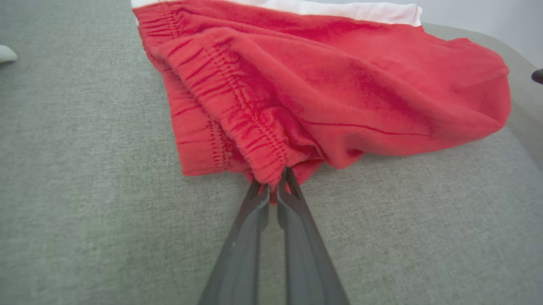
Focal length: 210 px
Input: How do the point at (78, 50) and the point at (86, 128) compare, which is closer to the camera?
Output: point at (86, 128)
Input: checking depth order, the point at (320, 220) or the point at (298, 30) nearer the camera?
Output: point at (320, 220)
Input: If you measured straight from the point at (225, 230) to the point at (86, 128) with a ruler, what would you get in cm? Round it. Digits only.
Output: 9
